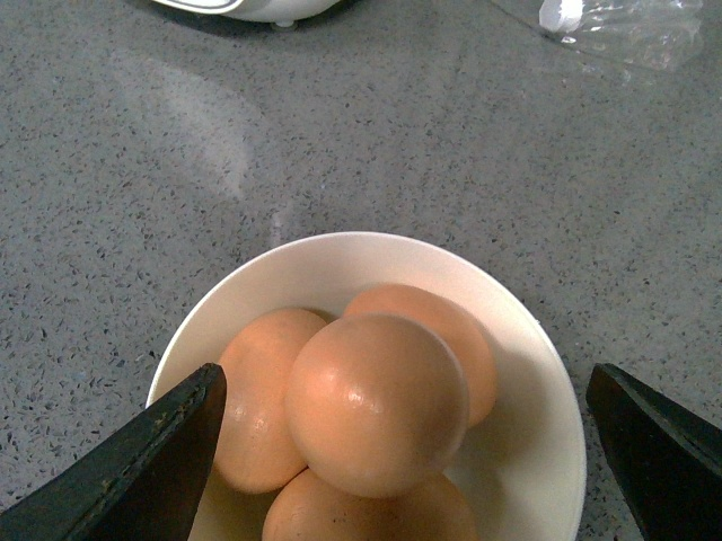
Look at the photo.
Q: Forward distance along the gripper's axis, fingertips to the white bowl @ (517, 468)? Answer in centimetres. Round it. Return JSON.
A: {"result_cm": 1}
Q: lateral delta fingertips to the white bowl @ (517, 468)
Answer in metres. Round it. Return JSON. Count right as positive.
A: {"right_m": 0.04}
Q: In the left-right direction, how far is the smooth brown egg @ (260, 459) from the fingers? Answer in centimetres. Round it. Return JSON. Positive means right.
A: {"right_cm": -4}
